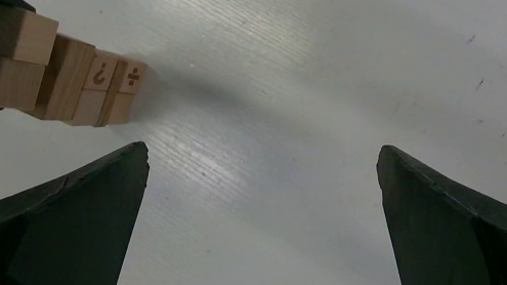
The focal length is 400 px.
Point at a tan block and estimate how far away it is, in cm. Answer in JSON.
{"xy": [17, 34], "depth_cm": 23.3}
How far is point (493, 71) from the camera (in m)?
0.313
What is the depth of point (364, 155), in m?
0.330
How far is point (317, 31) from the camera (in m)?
0.342
